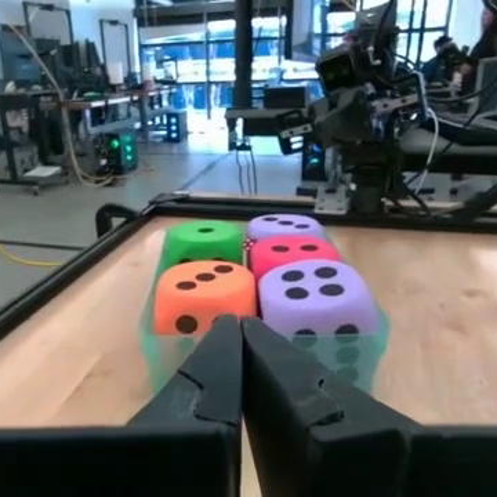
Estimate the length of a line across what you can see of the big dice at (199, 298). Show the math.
Physical span ≈ 7.9 cm
Edge pixels: (155, 298), (256, 298)
Span in the image = 256 - 155 = 101 px
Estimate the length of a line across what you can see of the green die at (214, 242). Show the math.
Physical span ≈ 8.1 cm
Edge pixels: (165, 244), (242, 242)
Span in the image = sqrt((242 - 165)^2 + (244 - 242)^2) = 77 px
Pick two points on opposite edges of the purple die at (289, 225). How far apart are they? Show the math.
Physical span ≈ 7.8 cm
Edge pixels: (247, 228), (319, 224)
Span in the image = sqrt((319 - 247)^2 + (228 - 224)^2) = 72 px
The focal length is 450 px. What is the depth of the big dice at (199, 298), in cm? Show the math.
Depth = focal length * physical span / span in the image = 450 * 7.9 / 101 = 35.2 cm
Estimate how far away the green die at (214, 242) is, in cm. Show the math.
Depth = focal length * physical span / span in the image = 450 * 8.1 / 77 = 47.3 cm
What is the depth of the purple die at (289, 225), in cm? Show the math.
Depth = focal length * physical span / span in the image = 450 * 7.8 / 72 = 48.8 cm
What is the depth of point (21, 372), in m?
0.396
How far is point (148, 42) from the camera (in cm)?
526.7
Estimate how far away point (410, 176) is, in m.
1.043
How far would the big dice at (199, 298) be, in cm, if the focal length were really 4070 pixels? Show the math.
Depth = focal length * physical span / span in the image = 4070 * 7.9 / 101 = 318.3 cm
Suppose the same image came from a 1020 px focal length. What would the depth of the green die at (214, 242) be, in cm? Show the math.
Depth = focal length * physical span / span in the image = 1020 * 8.1 / 77 = 107.3 cm
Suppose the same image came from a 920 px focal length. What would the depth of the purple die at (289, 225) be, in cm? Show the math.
Depth = focal length * physical span / span in the image = 920 * 7.8 / 72 = 99.7 cm
